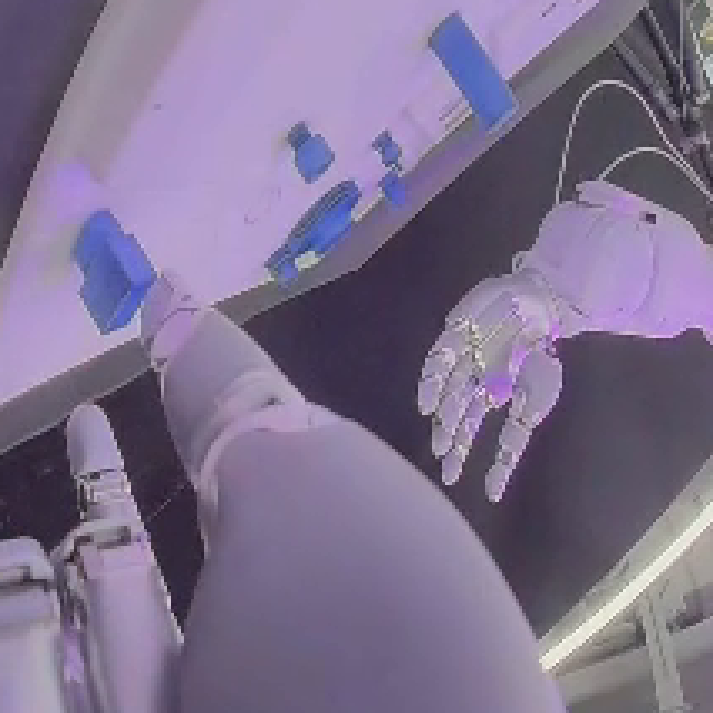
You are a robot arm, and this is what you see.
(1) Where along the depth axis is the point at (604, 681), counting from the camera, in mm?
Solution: 2151 mm
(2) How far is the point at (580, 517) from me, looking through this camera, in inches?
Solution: 47.3 in
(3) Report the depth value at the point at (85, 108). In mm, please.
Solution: 89 mm
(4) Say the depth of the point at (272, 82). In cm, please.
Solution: 12.8 cm
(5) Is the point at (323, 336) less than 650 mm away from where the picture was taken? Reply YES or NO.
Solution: NO
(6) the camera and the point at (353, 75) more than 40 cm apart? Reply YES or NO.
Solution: NO
